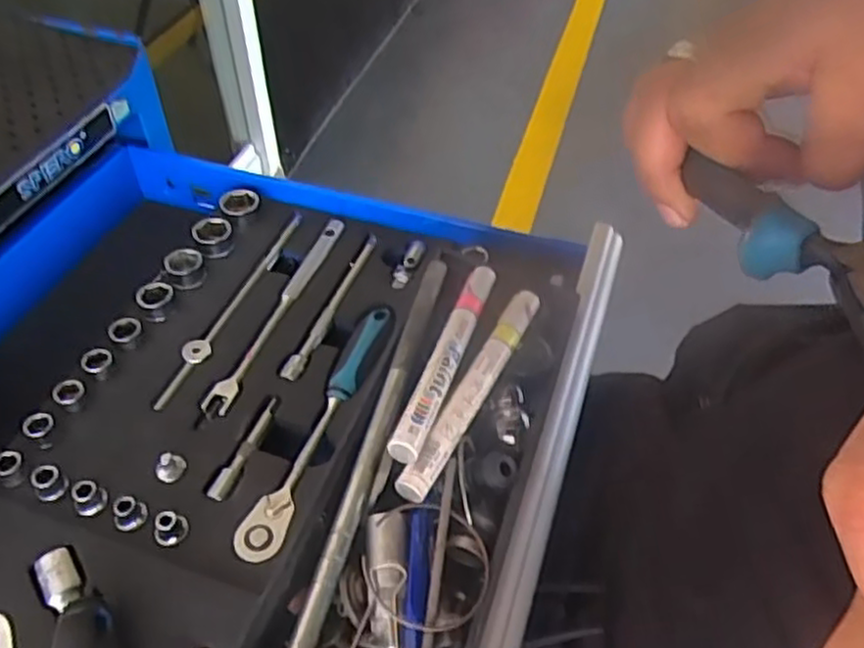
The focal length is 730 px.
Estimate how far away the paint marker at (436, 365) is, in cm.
38.6
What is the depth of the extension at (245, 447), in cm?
42.6
